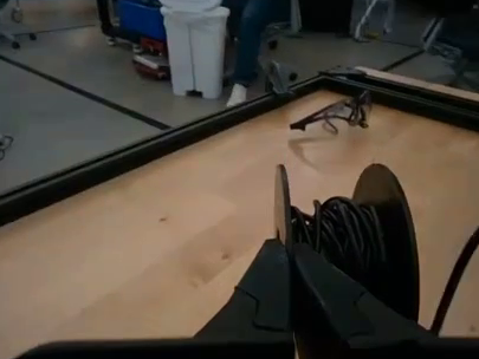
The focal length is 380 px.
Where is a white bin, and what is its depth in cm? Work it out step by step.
Location: (196, 28)
Edges: (195, 13), (195, 90)
Size in the image = 90 - 13 = 77 px
Physical size ≈ 52.4 cm
Depth = focal length × physical size / size in the image = 380 × 52.4 / 77 = 258.6 cm
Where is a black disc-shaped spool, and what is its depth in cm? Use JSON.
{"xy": [388, 276], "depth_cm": 13.2}
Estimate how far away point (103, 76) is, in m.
3.133
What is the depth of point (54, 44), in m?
3.900
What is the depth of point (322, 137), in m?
0.486
